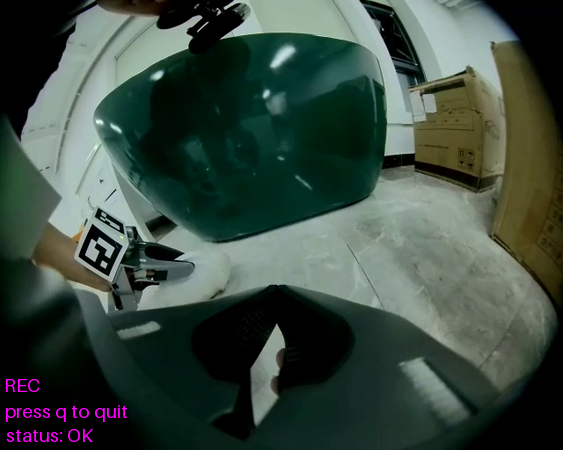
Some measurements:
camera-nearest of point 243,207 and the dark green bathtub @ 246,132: The dark green bathtub @ 246,132.
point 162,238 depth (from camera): 688 millimeters.
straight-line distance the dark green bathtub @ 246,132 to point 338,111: 228 millimeters.
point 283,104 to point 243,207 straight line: 262 millimeters.
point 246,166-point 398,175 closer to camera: Point 246,166.
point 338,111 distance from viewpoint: 251 millimeters.
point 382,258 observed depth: 215 millimeters.
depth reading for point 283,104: 223 millimeters.
